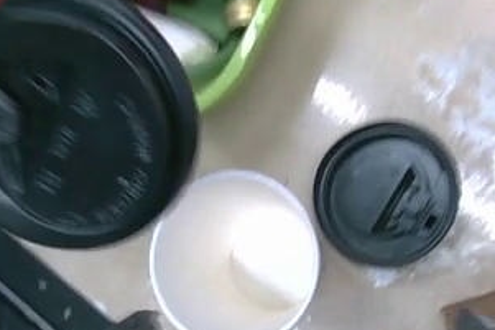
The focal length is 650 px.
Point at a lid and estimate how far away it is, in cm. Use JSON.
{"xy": [387, 194], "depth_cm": 41.4}
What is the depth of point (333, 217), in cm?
42.0
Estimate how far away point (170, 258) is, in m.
0.347
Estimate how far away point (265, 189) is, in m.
0.366
